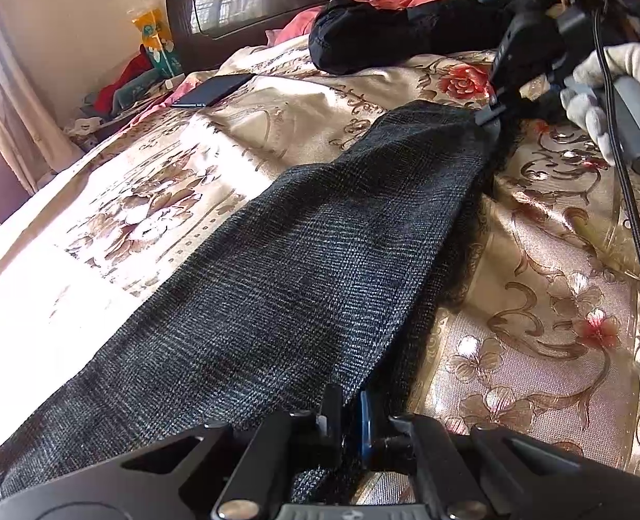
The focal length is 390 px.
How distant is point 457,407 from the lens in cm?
13.8

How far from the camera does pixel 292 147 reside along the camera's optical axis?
38.1 centimetres

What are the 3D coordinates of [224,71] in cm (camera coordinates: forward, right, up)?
(97.6, -27.4, 53.5)

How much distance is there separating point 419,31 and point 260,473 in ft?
1.913

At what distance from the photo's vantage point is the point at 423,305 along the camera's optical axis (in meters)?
0.176

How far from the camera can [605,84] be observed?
0.516ft

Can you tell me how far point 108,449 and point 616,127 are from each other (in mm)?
310

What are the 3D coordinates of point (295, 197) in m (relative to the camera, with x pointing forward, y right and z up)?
(0.259, -0.017, 0.042)

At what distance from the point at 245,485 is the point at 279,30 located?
123.0 centimetres

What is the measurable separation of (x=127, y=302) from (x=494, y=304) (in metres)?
0.228

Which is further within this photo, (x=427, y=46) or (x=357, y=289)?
(x=427, y=46)

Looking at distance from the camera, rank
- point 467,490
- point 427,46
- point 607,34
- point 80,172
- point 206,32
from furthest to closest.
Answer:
point 206,32
point 80,172
point 427,46
point 607,34
point 467,490

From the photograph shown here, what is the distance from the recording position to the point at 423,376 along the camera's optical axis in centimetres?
15.3

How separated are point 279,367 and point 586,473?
0.441ft

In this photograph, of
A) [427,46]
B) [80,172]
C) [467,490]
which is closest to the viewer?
[467,490]

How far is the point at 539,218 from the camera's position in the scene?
8.12 inches

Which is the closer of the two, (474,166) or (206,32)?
(474,166)

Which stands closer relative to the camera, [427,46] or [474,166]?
[474,166]

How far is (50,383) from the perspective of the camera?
0.205 meters

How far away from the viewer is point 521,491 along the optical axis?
2.13 inches

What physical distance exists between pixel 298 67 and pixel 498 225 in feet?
1.970

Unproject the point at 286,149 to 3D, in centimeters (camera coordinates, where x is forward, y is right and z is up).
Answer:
(38.1, -3.5, 11.2)

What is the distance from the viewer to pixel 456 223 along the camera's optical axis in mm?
213
